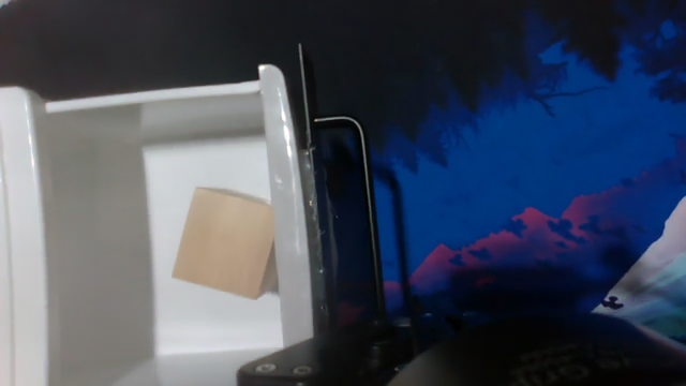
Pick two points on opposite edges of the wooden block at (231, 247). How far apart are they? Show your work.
True size ≈ 5.2 cm
Opposite edges: (220, 290), (246, 195)
Size in the image = √((246 − 220)² + (290 − 195)²) = 98 px
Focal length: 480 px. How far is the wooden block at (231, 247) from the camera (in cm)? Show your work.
Depth = focal length × true size / size in the image = 480 × 5.2 / 98 = 25.5 cm
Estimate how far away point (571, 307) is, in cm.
38.9
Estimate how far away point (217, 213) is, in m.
0.26
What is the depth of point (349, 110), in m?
0.41
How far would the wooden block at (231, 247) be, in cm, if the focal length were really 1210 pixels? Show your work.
Depth = focal length × true size / size in the image = 1210 × 5.2 / 98 = 64.2 cm
